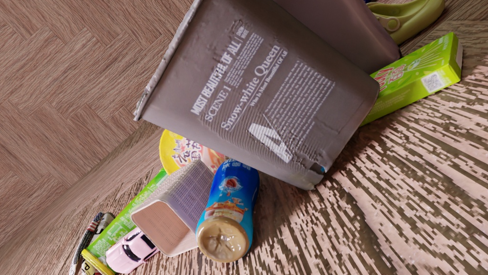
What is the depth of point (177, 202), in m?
0.607
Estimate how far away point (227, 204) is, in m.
0.544
